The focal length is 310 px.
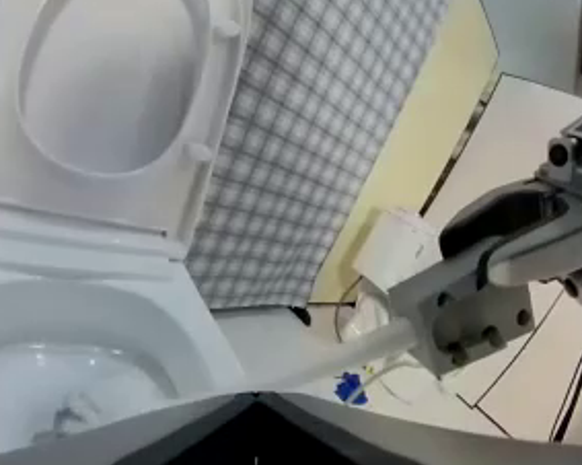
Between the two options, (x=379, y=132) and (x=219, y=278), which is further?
(x=379, y=132)

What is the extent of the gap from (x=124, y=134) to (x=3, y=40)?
0.676ft

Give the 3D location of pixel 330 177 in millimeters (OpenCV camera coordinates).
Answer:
(141, -194, 1108)

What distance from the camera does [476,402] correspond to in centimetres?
144.9

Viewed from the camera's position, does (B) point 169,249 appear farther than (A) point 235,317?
No

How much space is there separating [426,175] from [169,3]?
4.923ft

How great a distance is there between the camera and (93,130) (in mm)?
365

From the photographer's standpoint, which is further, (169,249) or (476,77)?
(476,77)

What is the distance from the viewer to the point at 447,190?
1.768m

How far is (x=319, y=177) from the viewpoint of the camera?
1077 millimetres

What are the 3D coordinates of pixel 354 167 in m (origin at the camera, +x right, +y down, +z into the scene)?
(0.244, -0.244, 1.171)

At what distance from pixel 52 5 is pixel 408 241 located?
4.223 ft

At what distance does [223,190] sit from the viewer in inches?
33.07

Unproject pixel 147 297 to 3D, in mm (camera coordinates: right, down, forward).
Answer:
(-184, 86, 370)

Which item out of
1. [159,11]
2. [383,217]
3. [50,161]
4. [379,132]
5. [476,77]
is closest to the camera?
[50,161]

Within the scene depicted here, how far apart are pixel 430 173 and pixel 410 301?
1.582 metres

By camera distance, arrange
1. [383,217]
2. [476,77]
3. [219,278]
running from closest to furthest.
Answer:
[219,278] → [383,217] → [476,77]

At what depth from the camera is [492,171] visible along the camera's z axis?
1.634 m

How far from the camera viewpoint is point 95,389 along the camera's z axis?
1.186 ft

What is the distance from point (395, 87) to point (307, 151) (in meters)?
0.463

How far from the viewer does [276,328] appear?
1257 millimetres

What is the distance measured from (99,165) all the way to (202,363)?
12.06 inches

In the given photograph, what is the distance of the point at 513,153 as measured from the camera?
157.7 cm
